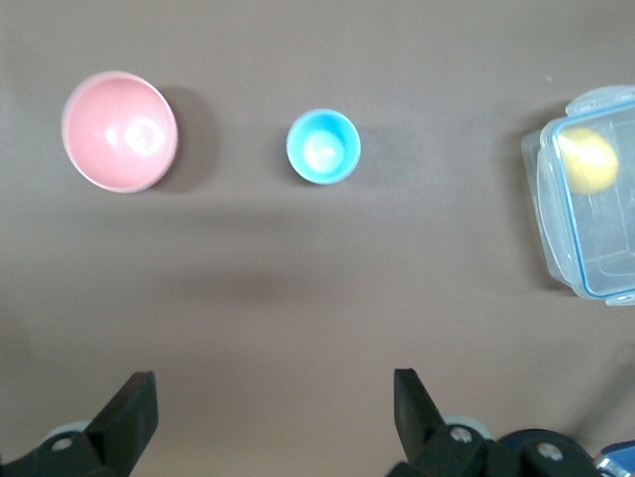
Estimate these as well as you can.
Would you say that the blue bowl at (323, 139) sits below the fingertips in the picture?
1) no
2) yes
1
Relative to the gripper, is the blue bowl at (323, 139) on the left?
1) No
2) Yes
1
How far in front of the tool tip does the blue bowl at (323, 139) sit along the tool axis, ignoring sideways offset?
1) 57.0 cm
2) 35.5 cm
2
